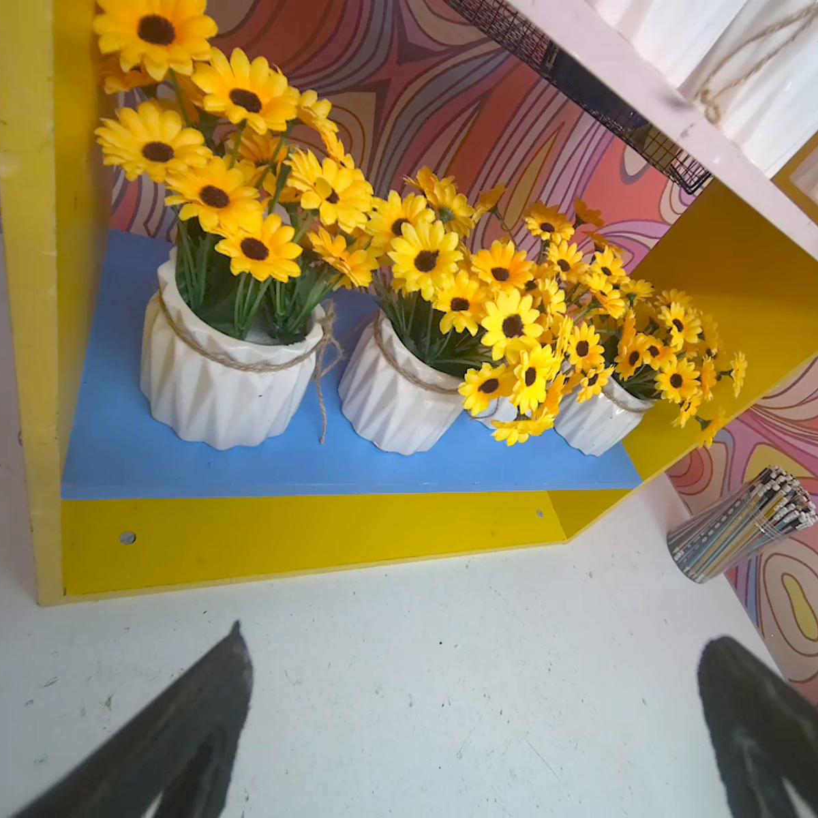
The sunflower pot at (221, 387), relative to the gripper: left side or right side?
Left
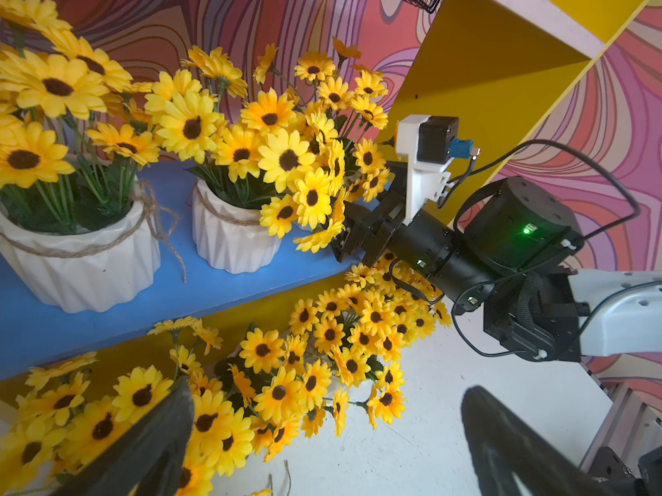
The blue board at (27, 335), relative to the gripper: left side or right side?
Left
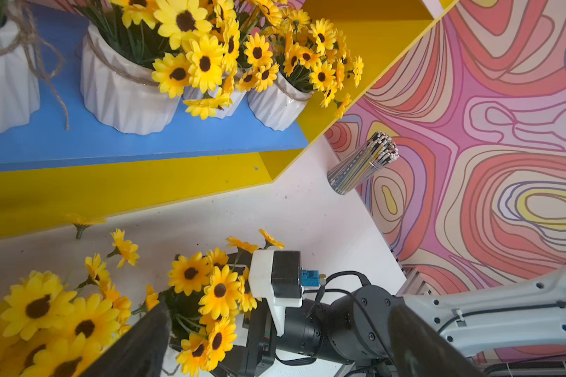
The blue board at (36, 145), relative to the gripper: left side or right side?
Left
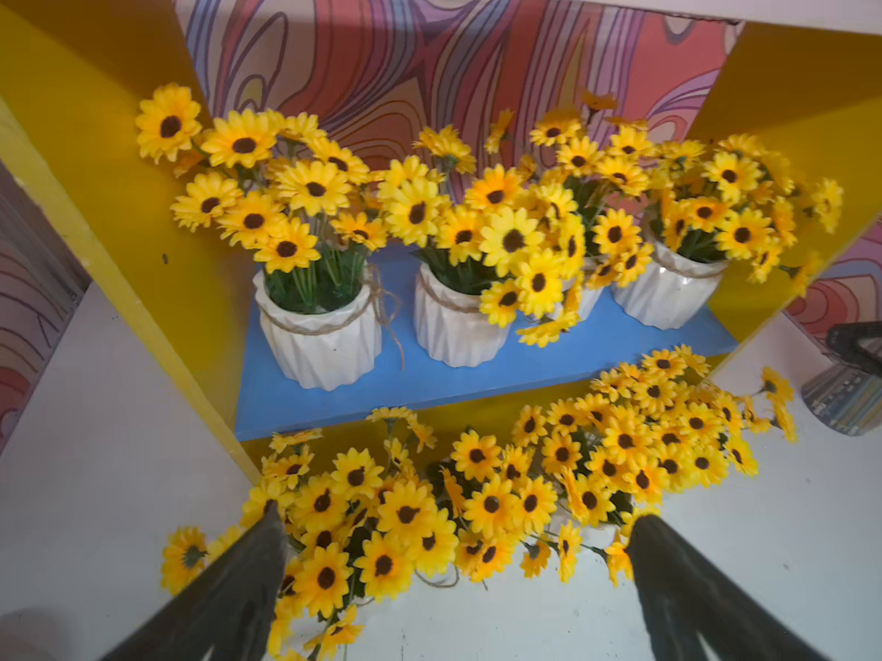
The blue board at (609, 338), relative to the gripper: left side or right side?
Right
